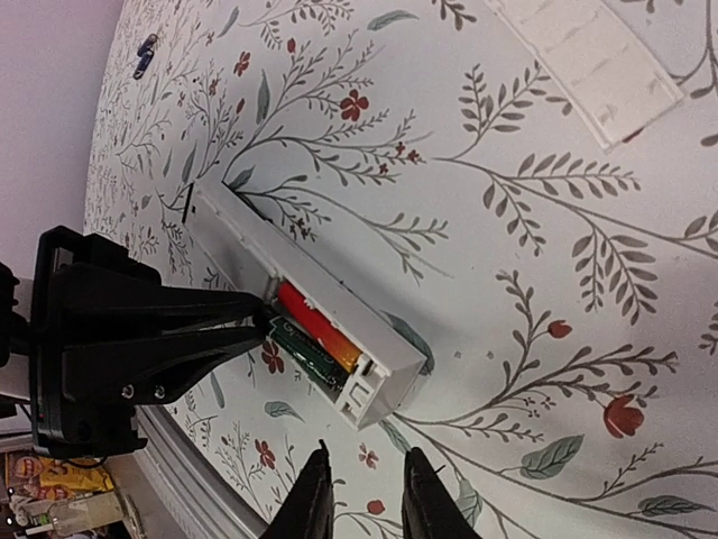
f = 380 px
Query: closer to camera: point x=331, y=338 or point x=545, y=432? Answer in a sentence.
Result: When point x=331, y=338 and point x=545, y=432 are compared by distance to the camera, the closer is point x=545, y=432.
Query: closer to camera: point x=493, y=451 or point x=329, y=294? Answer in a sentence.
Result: When point x=493, y=451 and point x=329, y=294 are compared by distance to the camera, the closer is point x=493, y=451.
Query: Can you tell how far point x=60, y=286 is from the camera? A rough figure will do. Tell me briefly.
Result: The picture puts point x=60, y=286 at a depth of 0.12 m.
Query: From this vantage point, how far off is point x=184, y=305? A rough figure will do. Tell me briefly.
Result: Looking through the camera, point x=184, y=305 is about 0.13 m away.
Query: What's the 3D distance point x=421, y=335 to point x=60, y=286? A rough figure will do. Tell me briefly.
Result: The distance from point x=421, y=335 to point x=60, y=286 is 0.14 m.
